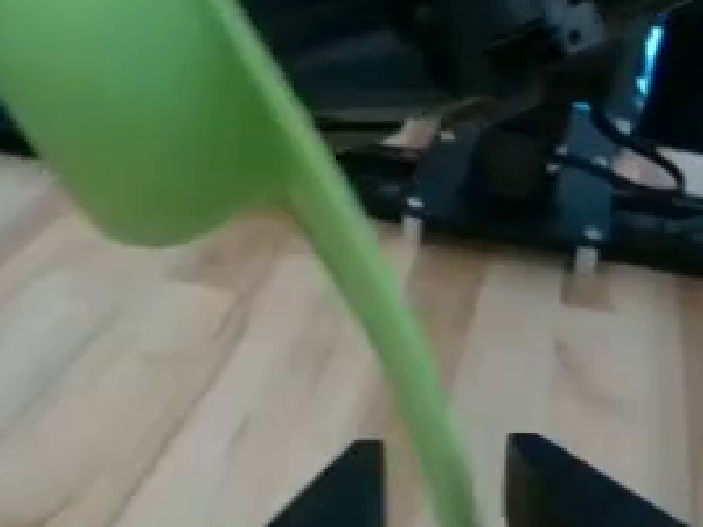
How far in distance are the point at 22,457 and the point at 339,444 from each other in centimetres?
14.1

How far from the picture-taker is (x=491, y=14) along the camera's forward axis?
18.3cm

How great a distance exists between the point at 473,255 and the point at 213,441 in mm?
246

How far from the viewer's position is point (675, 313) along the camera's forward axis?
523 mm

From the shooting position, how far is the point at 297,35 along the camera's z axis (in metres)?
0.187

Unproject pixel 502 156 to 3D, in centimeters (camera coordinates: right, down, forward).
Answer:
(9.5, -6.7, 54.3)

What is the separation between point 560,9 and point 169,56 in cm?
8.7

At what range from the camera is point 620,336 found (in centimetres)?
49.4

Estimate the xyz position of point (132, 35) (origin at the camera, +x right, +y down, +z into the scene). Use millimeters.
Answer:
(-37, -38, 147)

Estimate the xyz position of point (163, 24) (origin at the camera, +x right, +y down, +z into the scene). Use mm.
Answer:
(-32, -40, 147)

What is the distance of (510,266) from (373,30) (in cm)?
38.3

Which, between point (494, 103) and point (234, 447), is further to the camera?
point (234, 447)

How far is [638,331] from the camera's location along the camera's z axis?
1.644ft

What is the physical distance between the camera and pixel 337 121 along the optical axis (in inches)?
7.85

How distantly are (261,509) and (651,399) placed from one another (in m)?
0.218

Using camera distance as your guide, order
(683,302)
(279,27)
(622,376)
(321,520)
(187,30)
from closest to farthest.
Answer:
(321,520)
(187,30)
(279,27)
(622,376)
(683,302)

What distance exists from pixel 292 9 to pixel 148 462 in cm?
24.6

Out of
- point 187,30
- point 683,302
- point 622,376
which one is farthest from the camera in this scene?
point 683,302

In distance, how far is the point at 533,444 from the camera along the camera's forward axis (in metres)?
0.101

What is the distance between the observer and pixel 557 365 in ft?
1.523

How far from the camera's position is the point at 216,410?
408 millimetres

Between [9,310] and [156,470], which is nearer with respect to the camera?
[156,470]

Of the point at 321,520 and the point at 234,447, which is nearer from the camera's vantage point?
the point at 321,520
